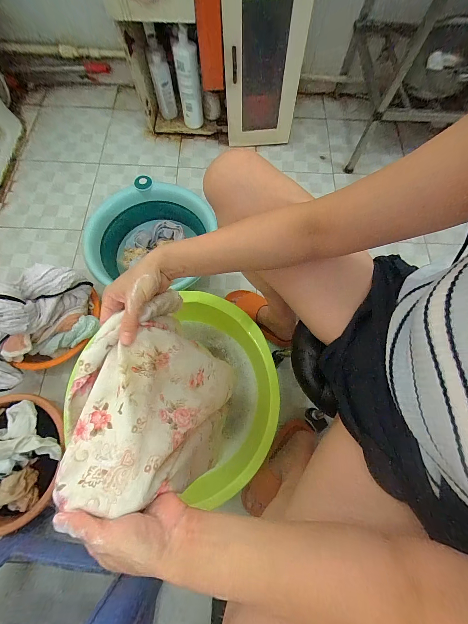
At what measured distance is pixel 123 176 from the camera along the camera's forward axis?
2.926ft

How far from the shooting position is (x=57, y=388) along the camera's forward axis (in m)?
0.679

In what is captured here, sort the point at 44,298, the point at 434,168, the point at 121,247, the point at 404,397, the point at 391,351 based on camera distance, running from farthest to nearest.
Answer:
the point at 121,247 → the point at 44,298 → the point at 391,351 → the point at 404,397 → the point at 434,168

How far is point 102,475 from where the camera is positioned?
9.97 inches

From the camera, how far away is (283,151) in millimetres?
938

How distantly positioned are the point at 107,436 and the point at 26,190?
100.7 centimetres

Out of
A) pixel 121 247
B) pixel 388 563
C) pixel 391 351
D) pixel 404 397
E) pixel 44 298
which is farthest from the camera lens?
pixel 121 247

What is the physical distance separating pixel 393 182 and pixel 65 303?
669 millimetres

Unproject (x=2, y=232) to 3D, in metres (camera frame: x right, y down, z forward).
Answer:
(-0.768, -0.262, 0.812)

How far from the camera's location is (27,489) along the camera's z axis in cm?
51.3

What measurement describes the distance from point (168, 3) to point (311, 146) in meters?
0.613

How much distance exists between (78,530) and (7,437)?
44.4 cm

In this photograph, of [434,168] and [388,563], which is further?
[388,563]

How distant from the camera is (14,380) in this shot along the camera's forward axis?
0.596 m

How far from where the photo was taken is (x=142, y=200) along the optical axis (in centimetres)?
73.3

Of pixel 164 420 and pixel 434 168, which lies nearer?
pixel 434 168

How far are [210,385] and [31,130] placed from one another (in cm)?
120.9

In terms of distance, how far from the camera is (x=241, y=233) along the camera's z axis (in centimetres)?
33.1

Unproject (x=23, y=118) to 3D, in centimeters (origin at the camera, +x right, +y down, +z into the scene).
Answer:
(-80.2, -73.8, 93.5)

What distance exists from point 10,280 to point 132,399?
0.763 m

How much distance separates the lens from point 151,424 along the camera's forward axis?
288mm

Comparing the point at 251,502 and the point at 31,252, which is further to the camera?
the point at 31,252

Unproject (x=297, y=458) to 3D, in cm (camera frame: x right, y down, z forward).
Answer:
(12.7, 29.3, 48.9)
